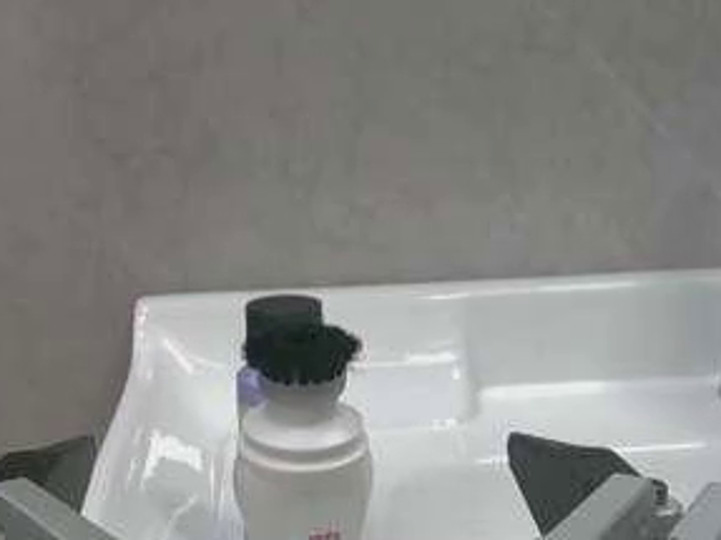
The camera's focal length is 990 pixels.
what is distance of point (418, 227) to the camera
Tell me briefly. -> About 65.7 cm from the camera.
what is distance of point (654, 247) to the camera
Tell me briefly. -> About 67.8 cm from the camera.
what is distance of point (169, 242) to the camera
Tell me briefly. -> About 64.1 cm from the camera.
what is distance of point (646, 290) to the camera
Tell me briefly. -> About 66.1 cm from the camera.
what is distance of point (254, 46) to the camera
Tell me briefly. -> About 61.8 cm from the camera.
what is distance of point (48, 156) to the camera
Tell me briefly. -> About 61.9 cm from the camera.
